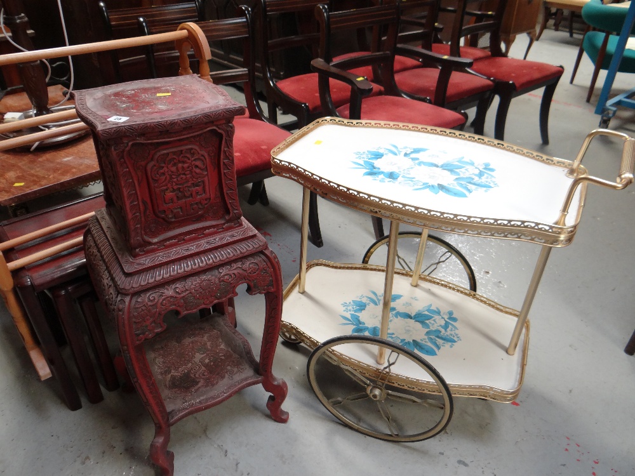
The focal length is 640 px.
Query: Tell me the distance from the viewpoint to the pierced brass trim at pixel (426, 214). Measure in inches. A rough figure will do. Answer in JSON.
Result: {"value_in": 50}
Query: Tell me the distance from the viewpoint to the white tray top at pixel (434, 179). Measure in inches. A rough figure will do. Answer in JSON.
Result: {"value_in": 55}
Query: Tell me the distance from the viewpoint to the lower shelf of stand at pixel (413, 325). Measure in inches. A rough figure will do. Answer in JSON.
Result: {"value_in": 65}
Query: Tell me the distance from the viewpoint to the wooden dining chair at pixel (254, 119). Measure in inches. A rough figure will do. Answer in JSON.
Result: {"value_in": 82}
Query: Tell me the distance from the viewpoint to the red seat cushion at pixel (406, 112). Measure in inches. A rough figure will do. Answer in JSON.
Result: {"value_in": 83}
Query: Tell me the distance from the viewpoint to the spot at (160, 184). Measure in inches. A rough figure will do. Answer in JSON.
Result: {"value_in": 47}
